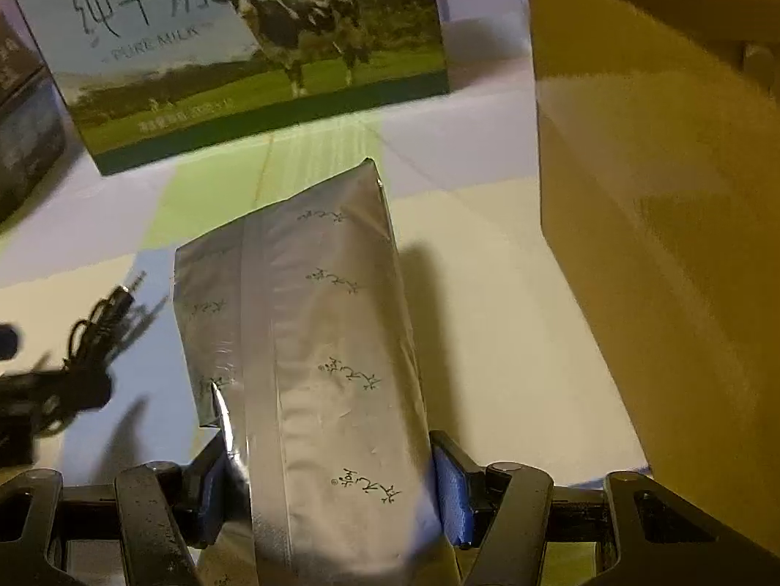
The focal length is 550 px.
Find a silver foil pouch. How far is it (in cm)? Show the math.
Position in the image: (290, 307)
Endpoints: (200, 417), (417, 375)
Apparent span = sqrt((417 - 200)**2 + (417 - 375)**2) = 221 px
Actual span ~ 5.5 cm
Distance = focal length * actual span / apparent span = 550 * 5.5 / 221 = 13.7 cm
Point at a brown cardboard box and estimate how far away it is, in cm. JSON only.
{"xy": [742, 270], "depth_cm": 8.3}
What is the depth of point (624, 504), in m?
0.074
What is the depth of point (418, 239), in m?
0.260
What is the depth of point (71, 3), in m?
0.295
